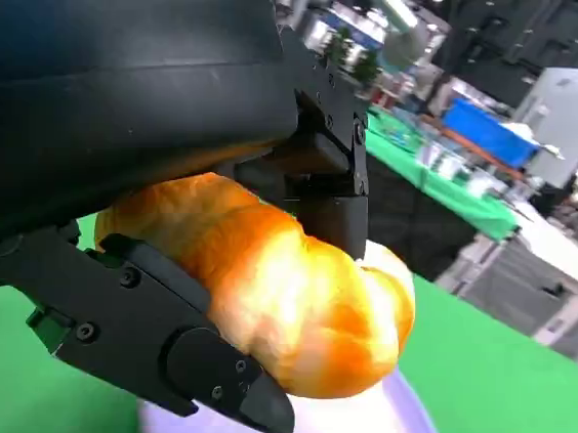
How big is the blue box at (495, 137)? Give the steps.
Physical size ≈ 24.1 cm
Endpoints: (450, 109), (528, 158)
Apparent size = √((528 − 450)² + (158 − 109)²) = 92 px
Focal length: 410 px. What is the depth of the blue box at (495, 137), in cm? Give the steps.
Distance = focal length × physical size / apparent size = 410 × 24.1 / 92 = 107.4 cm
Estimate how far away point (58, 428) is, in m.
0.18
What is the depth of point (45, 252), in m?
0.07
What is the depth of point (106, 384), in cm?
21.2
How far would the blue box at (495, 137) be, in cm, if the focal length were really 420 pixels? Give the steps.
Distance = focal length × physical size / apparent size = 420 × 24.1 / 92 = 110.0 cm
